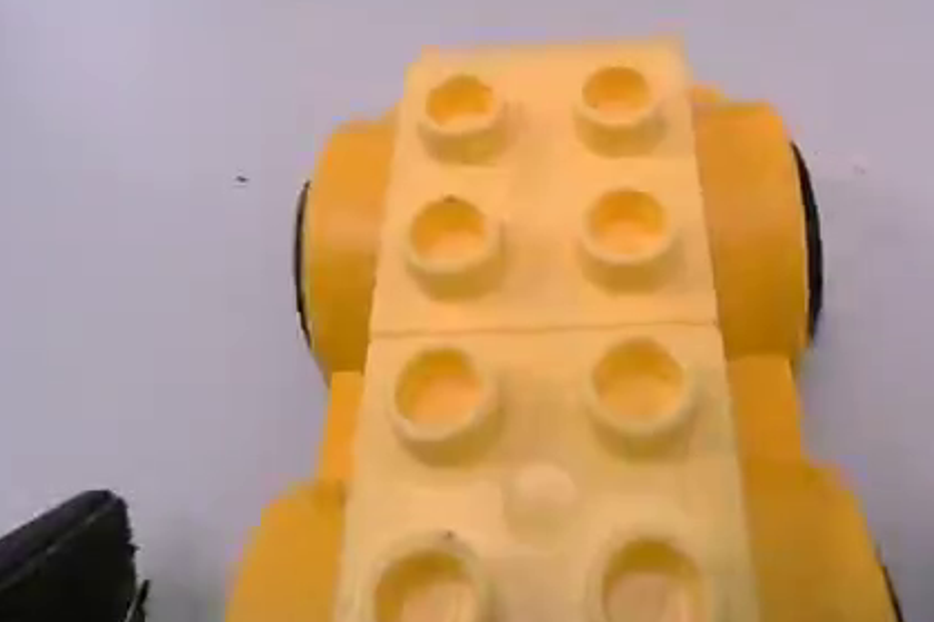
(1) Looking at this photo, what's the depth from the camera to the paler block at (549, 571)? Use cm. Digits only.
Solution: 6.4
